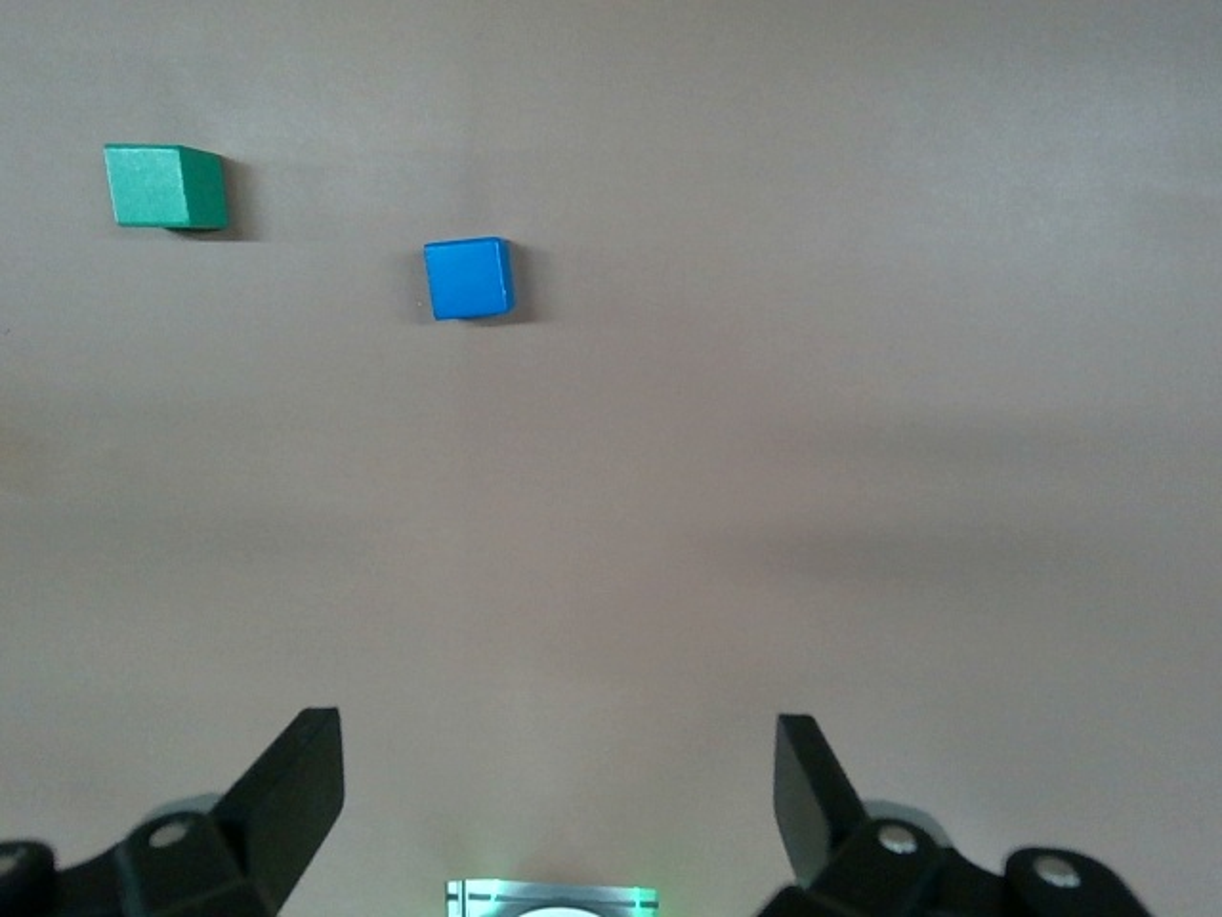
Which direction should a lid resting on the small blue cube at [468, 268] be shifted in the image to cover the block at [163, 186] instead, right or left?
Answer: left
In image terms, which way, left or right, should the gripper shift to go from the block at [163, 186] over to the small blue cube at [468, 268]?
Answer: right
